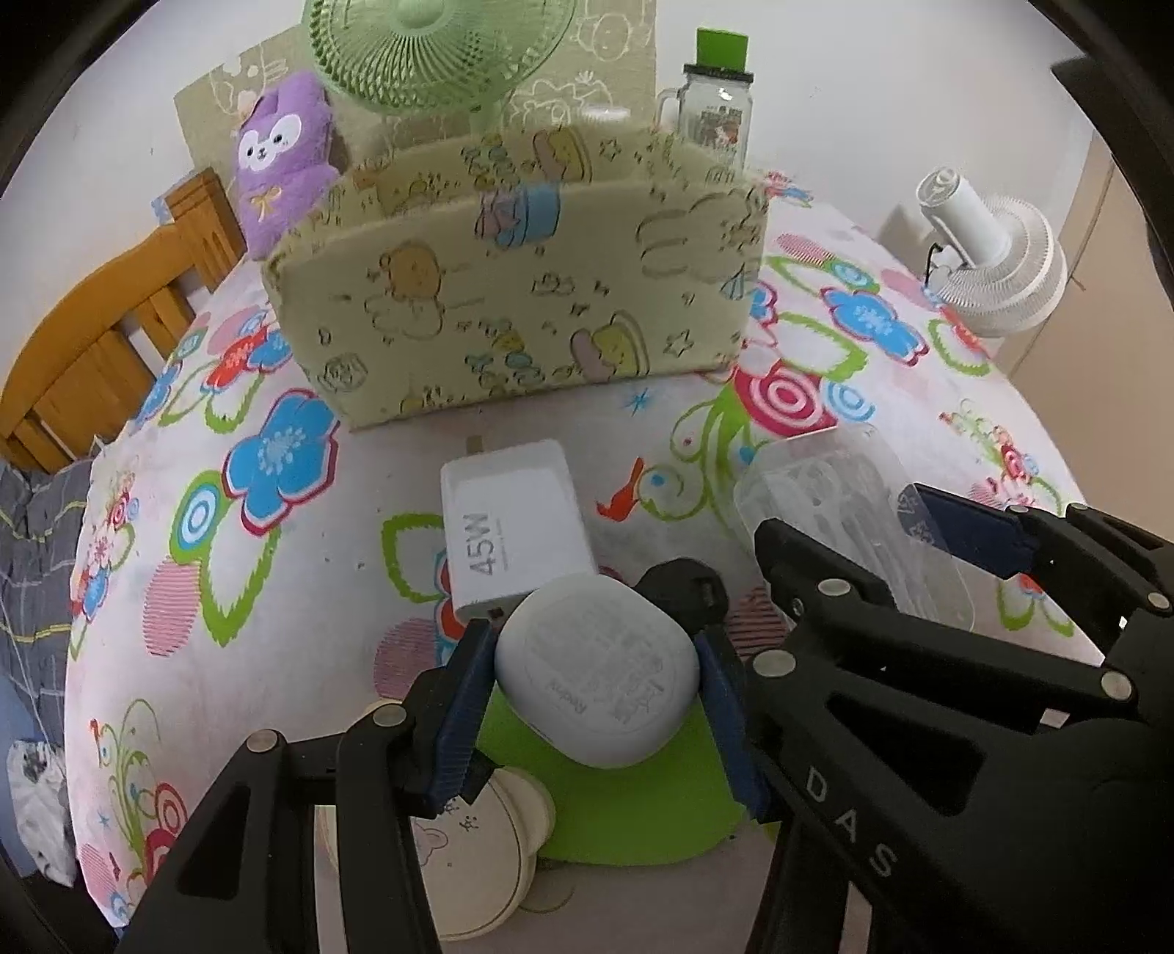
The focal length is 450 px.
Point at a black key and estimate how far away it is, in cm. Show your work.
Position in the image: (682, 583)
Endpoints: (657, 565), (723, 622)
Size in pixels = √((723 − 657)² + (622 − 565)²) = 87 px
Physical size ≈ 3.1 cm
Depth = focal length × physical size / size in pixels = 450 × 3.1 / 87 = 16.0 cm
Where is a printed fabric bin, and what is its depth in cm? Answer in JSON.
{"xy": [513, 293], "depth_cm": 15.0}
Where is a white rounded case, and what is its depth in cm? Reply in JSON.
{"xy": [596, 678], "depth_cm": 10.3}
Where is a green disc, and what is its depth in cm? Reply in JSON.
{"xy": [646, 807], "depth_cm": 11.4}
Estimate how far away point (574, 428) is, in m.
0.195
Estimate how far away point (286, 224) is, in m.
0.325
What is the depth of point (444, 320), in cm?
15.4
